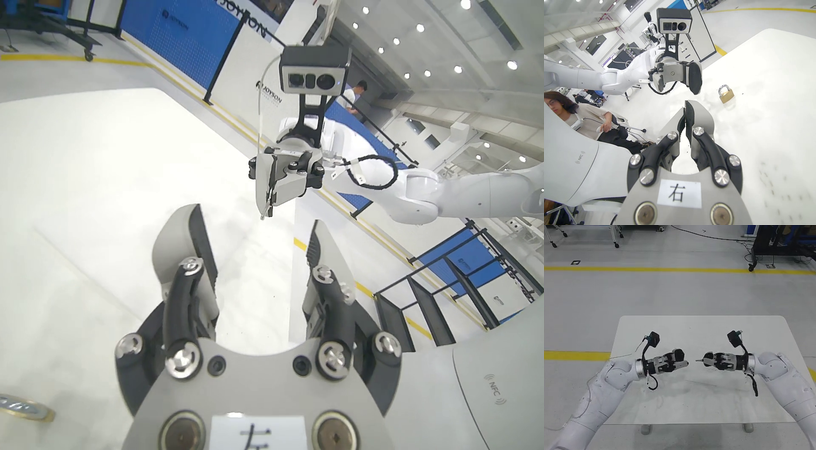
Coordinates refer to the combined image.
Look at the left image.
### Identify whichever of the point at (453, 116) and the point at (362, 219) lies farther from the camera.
Looks like the point at (453, 116).

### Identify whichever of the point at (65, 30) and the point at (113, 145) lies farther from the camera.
Looks like the point at (65, 30).

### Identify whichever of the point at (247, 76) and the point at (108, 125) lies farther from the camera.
Looks like the point at (247, 76).

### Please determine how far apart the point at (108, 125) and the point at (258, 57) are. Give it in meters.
About 2.84 m, straight-line.

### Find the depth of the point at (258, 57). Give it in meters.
Close to 2.47 m.

